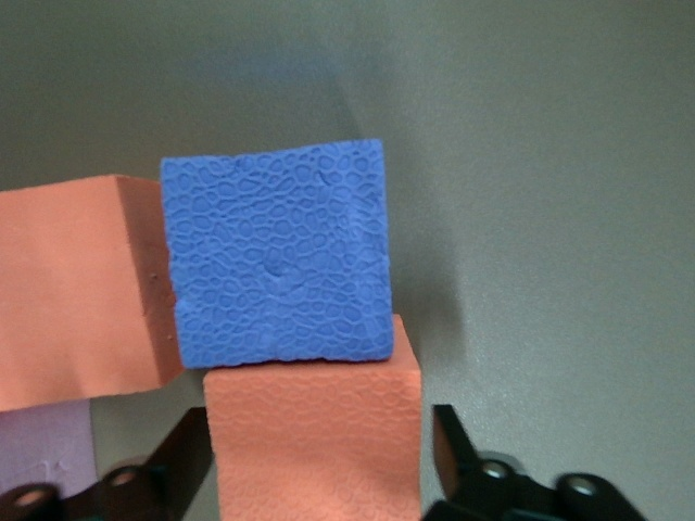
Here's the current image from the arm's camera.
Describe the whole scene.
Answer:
Several colored blocks sit against a plain gray-green surface, with a blue textured block resting on or against an orange one. Another orange block is at the left, and part of a purple one shows in the lower left corner. Two black gripper fingers with metal fasteners reach in from the bottom edge.
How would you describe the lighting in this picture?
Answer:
The lighting is fairly dim and soft, with the upper left darker than the right side.
In the wrist view, how should the gripper be shifted to sit in line with the purple block at [48, 447] in centimetres? No need to be exact.
Answer:
left: 10 cm, then down: 1 cm
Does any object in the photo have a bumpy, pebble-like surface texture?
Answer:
Yes, there is an object with a pebbled pattern across its face.
Are the gripper fingertips closer than 3 cm to the orange block at [313, 433]?
Answer:
no
